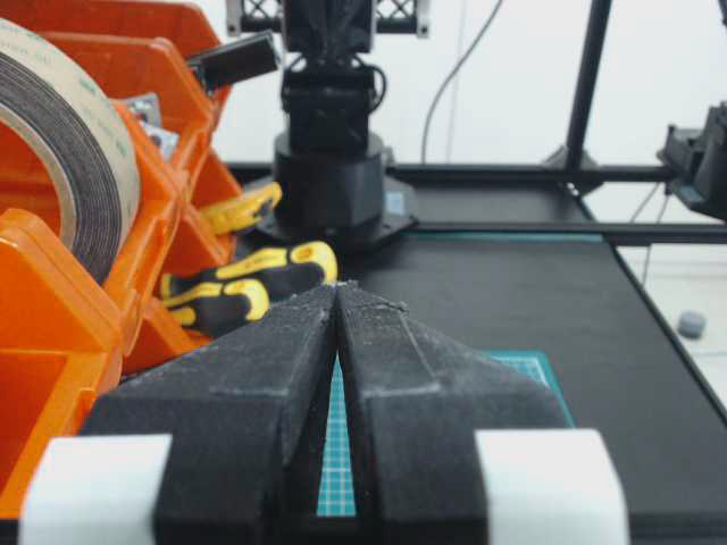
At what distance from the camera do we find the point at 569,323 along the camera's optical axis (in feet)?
2.089

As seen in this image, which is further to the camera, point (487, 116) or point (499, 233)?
point (487, 116)

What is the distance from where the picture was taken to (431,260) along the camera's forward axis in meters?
0.720

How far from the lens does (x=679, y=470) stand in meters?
0.493

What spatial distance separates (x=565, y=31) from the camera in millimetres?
1608

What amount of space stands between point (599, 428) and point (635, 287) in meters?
0.213

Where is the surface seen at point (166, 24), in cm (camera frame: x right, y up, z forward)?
(-11.6, 15.4, 45.5)

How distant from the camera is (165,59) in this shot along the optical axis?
1.194 feet

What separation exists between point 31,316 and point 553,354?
477mm

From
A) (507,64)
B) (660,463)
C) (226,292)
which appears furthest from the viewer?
(507,64)

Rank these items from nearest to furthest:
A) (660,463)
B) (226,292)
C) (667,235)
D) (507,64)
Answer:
(226,292)
(660,463)
(667,235)
(507,64)

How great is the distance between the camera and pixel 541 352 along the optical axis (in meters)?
0.599

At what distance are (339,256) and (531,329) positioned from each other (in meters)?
0.202

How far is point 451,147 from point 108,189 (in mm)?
1558

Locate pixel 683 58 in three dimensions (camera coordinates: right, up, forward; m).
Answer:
(0.759, 0.479, 1.636)

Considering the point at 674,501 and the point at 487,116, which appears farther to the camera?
the point at 487,116

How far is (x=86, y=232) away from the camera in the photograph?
9.55 inches

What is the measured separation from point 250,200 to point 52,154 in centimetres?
23.9

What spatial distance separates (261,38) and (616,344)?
1.306ft

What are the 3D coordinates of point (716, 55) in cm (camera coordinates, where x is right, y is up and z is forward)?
(83.5, 48.7, 163.5)

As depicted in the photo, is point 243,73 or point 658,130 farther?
point 658,130

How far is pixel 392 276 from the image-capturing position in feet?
2.278

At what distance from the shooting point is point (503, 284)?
0.688 meters
